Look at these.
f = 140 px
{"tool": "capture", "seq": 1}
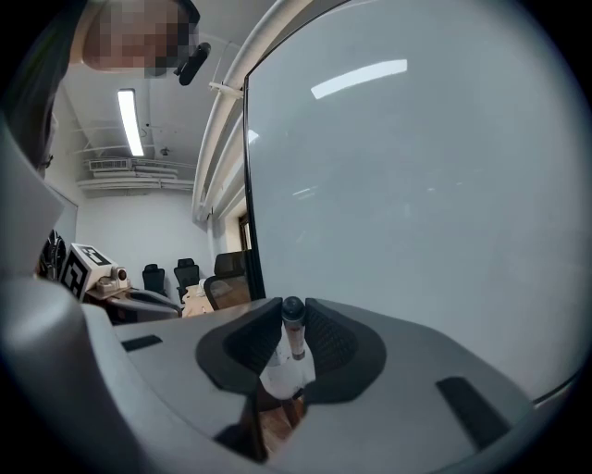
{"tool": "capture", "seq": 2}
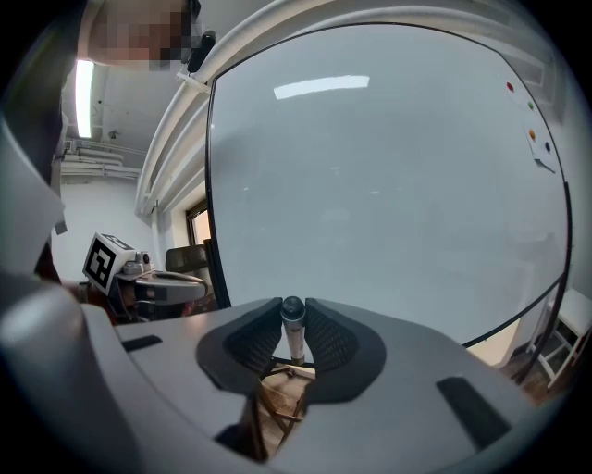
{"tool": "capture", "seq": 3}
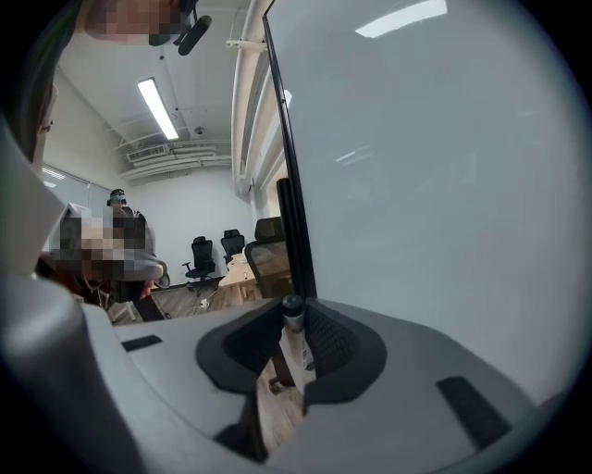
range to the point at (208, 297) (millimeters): 2186
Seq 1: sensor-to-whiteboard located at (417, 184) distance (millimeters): 104
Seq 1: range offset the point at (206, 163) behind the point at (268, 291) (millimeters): 880
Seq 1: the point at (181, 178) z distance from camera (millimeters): 2266
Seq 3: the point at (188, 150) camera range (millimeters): 2162
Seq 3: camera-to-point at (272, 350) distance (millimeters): 89
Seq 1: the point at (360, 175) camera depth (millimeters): 140
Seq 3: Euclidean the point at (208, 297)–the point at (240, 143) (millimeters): 2538
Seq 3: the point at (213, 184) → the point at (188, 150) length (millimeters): 914
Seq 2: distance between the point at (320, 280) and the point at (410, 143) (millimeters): 278
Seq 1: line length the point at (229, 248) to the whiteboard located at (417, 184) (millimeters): 2663
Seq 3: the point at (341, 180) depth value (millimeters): 112
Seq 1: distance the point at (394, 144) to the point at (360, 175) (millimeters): 50
